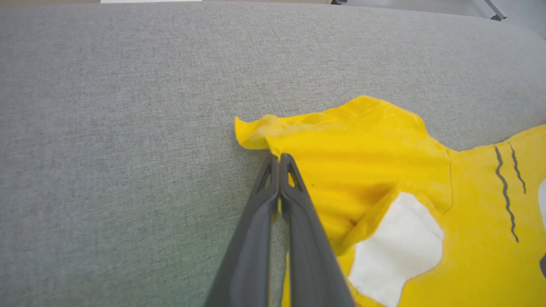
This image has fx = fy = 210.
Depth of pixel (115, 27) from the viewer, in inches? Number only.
6.4
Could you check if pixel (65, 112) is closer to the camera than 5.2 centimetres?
no
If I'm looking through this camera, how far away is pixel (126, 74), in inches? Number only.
5.8
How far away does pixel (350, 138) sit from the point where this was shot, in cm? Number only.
14.5
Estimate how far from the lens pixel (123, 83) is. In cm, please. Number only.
14.3
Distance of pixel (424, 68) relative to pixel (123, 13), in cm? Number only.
29.9
